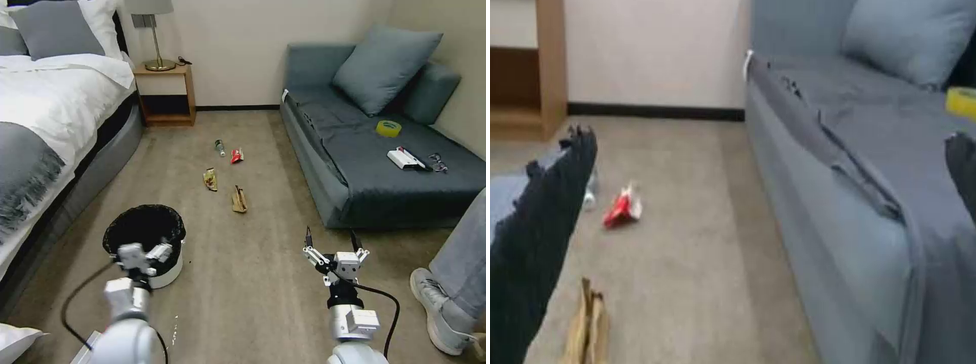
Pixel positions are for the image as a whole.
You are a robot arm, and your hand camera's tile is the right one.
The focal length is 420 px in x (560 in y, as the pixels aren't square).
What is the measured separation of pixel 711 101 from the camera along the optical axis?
2.001 meters

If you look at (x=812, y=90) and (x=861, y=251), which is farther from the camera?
(x=812, y=90)

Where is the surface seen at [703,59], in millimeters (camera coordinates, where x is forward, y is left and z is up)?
(1945, 138, 438)

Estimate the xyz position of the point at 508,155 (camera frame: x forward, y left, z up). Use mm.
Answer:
(1493, 805, 73)

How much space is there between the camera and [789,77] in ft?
3.902

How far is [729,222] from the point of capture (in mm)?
1227

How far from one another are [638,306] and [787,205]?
1.279 feet

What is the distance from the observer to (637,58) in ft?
6.271

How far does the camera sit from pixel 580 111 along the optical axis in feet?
6.371

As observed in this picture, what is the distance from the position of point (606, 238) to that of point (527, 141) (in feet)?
2.425

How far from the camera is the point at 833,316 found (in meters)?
0.726

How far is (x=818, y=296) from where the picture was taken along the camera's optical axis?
2.639 ft

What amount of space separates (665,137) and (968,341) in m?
1.425

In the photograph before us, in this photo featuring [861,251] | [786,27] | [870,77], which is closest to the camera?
[861,251]

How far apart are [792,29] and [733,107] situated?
1.383ft

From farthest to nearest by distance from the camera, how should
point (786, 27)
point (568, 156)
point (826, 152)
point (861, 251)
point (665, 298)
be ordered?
point (786, 27) → point (665, 298) → point (826, 152) → point (861, 251) → point (568, 156)

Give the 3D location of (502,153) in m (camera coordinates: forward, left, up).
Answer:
(1.501, 0.834, 0.078)

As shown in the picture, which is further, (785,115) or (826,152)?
(785,115)

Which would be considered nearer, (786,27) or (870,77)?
(870,77)

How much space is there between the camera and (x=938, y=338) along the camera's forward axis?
0.514 meters

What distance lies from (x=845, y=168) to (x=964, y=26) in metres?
0.782

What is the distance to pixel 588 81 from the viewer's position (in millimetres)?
1911

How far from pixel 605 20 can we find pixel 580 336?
137.2cm
